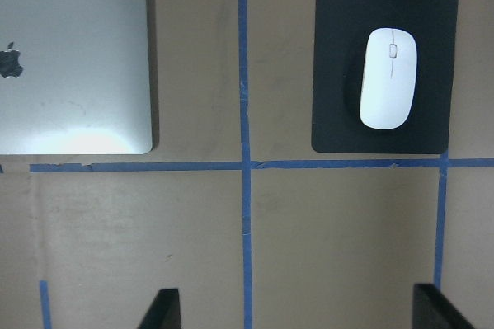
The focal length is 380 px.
### Determine how far the end effector tips are from the mouse at pixel (391,55). [mm]
334 mm

